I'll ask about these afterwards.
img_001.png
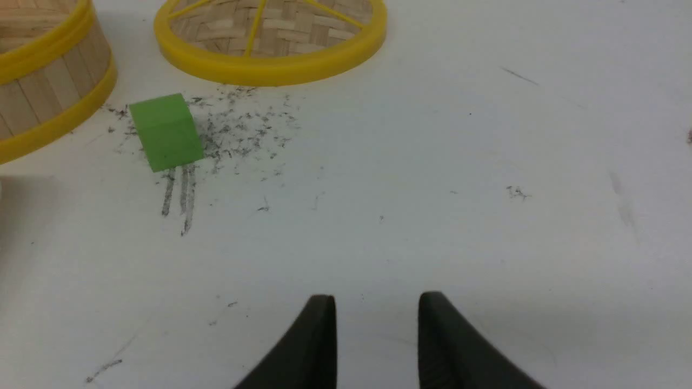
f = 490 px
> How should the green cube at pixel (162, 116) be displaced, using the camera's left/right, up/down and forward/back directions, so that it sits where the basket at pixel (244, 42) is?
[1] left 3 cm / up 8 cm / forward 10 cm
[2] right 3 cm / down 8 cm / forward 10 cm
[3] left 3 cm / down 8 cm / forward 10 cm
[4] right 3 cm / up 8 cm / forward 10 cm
[4]
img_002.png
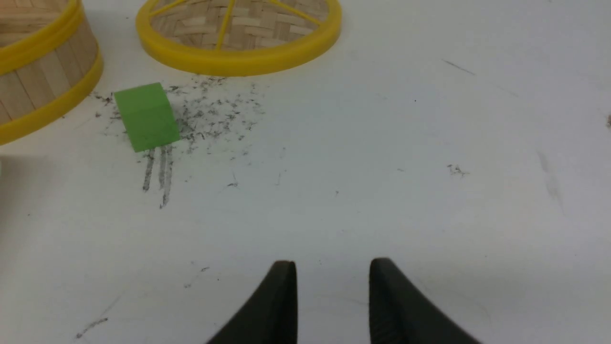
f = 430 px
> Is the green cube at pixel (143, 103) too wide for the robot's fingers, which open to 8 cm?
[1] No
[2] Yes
[1]
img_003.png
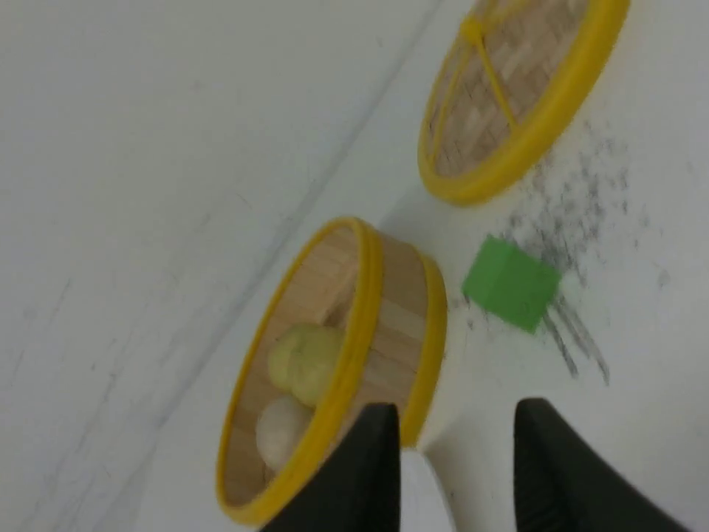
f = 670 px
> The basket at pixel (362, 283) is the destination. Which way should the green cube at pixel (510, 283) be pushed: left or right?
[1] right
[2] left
[2]
